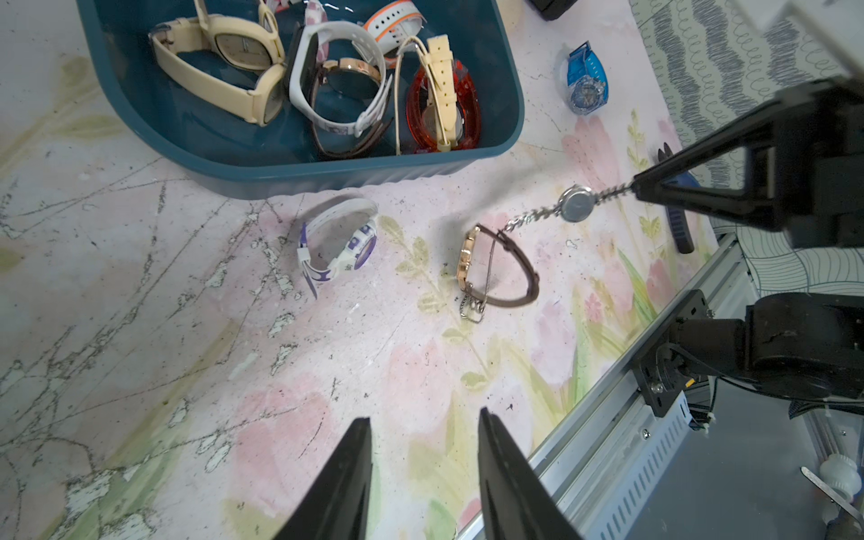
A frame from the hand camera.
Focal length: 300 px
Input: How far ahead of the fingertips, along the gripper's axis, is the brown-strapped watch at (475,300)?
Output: Roughly 16.0 cm ahead of the tips.
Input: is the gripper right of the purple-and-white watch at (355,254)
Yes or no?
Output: yes
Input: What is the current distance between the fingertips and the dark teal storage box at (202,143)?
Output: Looks like 20.4 cm.
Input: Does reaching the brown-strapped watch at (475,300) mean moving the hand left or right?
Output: Pretty sure it's right.
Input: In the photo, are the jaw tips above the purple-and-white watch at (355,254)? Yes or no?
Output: No.
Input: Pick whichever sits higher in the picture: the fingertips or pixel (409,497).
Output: In the picture, the fingertips appear higher than pixel (409,497).
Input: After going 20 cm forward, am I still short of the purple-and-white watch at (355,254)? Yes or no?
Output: no
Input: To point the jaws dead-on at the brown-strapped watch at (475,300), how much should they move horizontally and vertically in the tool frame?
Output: The in-plane displacement from the gripper axis to the brown-strapped watch at (475,300) amounts to 4.3 cm to the right and 5.9 cm down.
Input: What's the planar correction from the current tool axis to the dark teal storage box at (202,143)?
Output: It's 13.8 cm to the left and 6.5 cm up.
